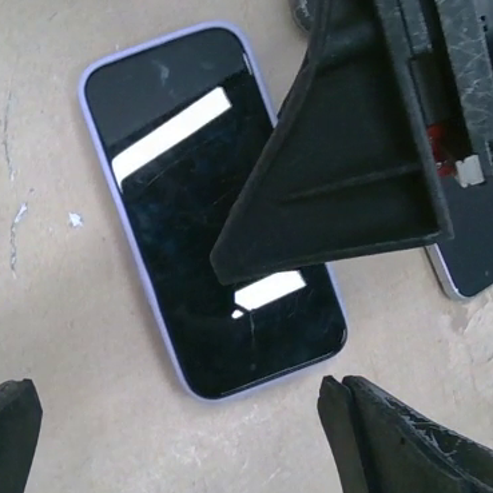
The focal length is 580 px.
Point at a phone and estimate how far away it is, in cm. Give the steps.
Position in the image: (173, 95)
Edge pixels: (153, 42), (273, 380)
Apparent size = √((273 − 153)² + (380 − 42)²) = 359 px
Physical size ≈ 15.8 cm
Distance = focal length × physical size ÷ apparent size = 580 × 15.8 ÷ 359 = 25.5 cm
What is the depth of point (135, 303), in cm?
24.5
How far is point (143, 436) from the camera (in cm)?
24.1
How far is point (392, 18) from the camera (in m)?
0.143
